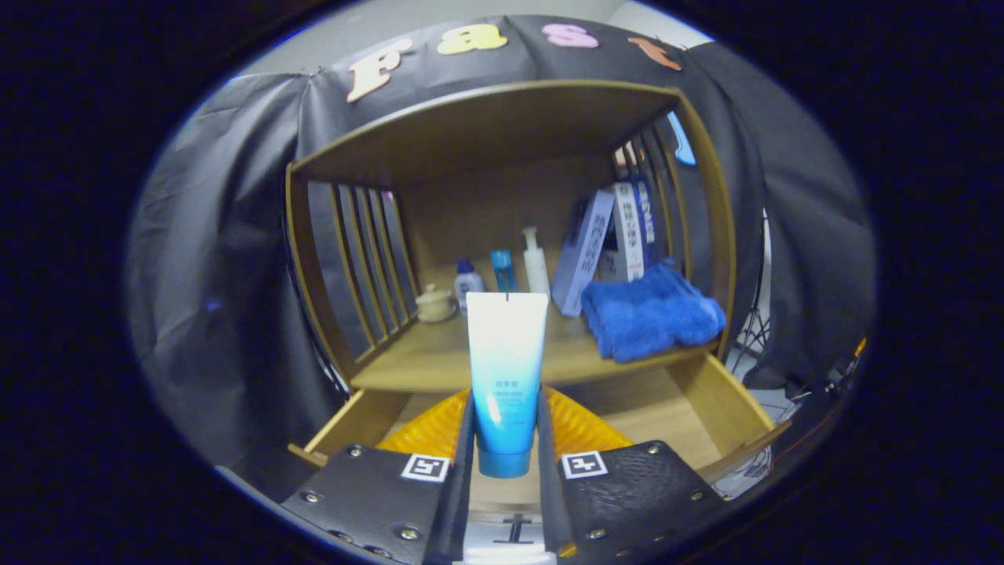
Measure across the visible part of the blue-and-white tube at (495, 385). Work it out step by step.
Actual size ~ 3.4 cm
Opposite edges: (471, 385), (540, 385)
Size in the image = 540 - 471 = 69 px
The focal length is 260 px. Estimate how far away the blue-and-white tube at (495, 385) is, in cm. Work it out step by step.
Depth = focal length * actual size / size in the image = 260 * 3.4 / 69 = 12.8 cm
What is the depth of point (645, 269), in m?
0.41
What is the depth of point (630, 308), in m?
0.30
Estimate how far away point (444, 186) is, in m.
0.56
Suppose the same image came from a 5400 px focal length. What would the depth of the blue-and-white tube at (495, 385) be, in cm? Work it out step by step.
Depth = focal length * actual size / size in the image = 5400 * 3.4 / 69 = 266.1 cm
